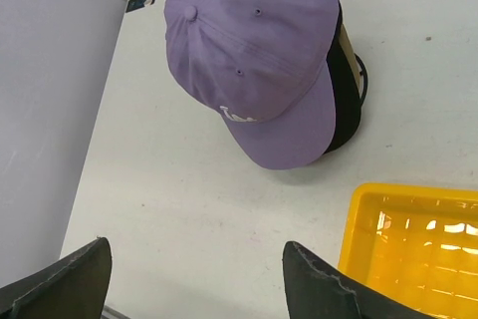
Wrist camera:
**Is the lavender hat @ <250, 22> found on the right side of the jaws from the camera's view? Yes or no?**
yes

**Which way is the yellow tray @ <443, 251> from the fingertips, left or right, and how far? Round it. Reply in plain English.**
My estimate is 26 cm right.

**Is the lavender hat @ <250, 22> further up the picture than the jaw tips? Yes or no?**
Yes.

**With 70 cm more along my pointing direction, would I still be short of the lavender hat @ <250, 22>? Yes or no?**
no

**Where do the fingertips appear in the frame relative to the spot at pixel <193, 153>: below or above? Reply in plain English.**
In the frame, the fingertips are below the spot at pixel <193, 153>.

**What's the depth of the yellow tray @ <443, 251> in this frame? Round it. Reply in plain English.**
42 cm from the camera.

